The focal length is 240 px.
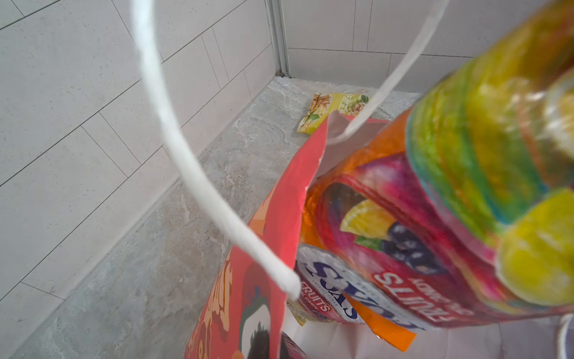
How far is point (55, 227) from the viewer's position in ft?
1.283

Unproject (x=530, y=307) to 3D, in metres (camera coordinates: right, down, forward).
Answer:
(0.075, 0.037, 0.078)

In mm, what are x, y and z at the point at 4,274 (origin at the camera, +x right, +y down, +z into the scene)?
(-473, 147, 345)

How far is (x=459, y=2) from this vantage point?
56.3 centimetres

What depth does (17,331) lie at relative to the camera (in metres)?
0.356

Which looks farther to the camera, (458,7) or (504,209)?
(458,7)

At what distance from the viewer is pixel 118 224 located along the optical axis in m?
0.484

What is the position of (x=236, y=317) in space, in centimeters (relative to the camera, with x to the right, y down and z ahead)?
(-2.6, 6.6, 11.5)

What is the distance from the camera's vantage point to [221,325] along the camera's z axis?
136 millimetres

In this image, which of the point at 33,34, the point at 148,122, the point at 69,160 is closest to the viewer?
the point at 33,34

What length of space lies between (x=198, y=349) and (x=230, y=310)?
10.3cm

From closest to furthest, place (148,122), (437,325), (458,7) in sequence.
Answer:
(437,325) → (148,122) → (458,7)

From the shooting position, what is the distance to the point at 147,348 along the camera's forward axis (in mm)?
321

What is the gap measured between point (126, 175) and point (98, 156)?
6.2 cm

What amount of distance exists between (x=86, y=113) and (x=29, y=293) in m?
0.319

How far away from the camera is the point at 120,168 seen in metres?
0.467

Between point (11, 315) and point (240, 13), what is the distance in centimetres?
75.1

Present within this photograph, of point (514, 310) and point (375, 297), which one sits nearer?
point (514, 310)

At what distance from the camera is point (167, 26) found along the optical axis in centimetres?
48.4

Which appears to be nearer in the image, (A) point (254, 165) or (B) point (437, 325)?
(B) point (437, 325)

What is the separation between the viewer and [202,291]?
1.208ft

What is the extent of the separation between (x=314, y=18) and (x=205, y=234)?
633 mm

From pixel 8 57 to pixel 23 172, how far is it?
6.02 inches
